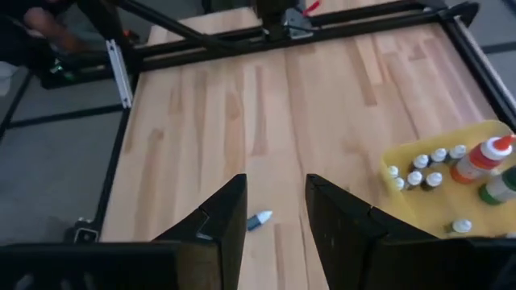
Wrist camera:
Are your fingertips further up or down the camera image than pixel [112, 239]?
up
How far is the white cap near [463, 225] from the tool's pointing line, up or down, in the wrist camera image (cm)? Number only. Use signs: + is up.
-17.0
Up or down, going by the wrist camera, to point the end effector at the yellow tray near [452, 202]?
down
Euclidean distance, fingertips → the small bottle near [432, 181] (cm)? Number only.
37.7
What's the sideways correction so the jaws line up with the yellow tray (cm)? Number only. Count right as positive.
+29.2
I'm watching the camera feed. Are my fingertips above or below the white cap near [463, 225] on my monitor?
above
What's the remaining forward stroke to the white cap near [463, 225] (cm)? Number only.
19.1
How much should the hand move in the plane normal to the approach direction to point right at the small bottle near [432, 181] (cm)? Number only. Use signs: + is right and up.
[+25.1, -13.4]
